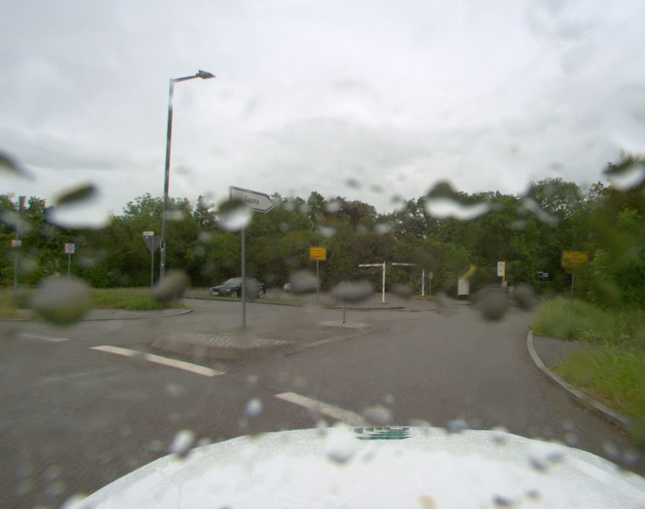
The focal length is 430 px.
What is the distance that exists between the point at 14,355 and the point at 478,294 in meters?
39.2

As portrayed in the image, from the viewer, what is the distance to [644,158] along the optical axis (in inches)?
608

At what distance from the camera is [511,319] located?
55.0ft

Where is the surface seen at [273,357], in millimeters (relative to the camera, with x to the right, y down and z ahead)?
(-750, 1651, 7091)

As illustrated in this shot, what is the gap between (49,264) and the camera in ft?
123

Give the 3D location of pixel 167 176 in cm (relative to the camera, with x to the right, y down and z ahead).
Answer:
(-547, -278, 1639)

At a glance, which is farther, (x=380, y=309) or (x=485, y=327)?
(x=380, y=309)

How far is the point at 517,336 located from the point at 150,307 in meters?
12.2

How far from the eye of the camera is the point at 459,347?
28.6 feet

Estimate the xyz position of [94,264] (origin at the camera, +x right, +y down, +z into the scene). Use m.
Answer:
(-19.60, 0.93, 40.27)

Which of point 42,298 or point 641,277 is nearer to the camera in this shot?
point 641,277

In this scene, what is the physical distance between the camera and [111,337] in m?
8.79

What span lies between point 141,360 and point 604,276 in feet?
39.0

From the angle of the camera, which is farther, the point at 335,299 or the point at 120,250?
the point at 120,250

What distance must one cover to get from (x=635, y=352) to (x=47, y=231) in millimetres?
47316

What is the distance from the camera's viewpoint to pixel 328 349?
7.98 metres

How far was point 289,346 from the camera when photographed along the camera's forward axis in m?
7.90

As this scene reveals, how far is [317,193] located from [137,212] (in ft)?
88.1

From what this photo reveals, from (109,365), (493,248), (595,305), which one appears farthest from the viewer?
(493,248)

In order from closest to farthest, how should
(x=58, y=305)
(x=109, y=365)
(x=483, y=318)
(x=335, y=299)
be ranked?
(x=109, y=365) → (x=58, y=305) → (x=483, y=318) → (x=335, y=299)

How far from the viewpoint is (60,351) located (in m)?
7.46

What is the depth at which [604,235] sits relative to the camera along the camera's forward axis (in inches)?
631

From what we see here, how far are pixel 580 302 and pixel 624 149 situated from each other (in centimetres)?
798
